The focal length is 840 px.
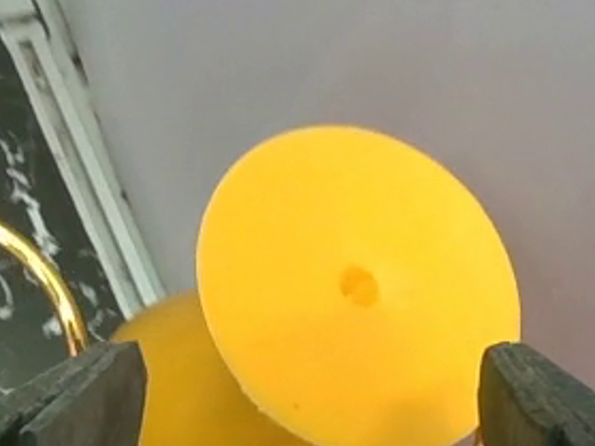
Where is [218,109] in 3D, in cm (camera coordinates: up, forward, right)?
(5.6, 42.9, -3.9)

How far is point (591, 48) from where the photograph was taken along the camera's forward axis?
0.725 ft

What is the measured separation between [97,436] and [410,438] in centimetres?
6.6

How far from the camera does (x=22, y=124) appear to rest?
52.2cm

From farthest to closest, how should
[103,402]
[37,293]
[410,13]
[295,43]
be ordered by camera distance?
[37,293], [295,43], [410,13], [103,402]

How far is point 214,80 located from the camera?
426mm

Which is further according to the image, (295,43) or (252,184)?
(295,43)

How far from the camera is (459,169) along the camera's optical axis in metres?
0.278

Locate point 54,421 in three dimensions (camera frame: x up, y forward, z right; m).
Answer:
(-0.025, 0.105, -0.030)

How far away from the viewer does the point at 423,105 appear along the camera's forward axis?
287mm

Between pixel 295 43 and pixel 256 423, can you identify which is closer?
pixel 256 423

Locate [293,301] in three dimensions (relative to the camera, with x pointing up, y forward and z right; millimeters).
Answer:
(-16, 168, -1)

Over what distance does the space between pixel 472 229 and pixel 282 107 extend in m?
0.193

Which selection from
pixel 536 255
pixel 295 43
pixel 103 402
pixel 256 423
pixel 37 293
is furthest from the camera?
pixel 37 293

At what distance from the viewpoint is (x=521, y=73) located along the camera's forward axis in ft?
0.804

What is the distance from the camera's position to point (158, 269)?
540mm

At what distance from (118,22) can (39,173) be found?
104mm

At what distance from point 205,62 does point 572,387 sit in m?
0.346

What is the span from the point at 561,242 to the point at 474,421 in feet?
0.307

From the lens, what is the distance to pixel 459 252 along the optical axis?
0.616ft

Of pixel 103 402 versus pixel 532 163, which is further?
pixel 532 163

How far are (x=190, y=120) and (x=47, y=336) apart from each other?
14.7cm

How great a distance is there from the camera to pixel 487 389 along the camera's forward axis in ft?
0.462
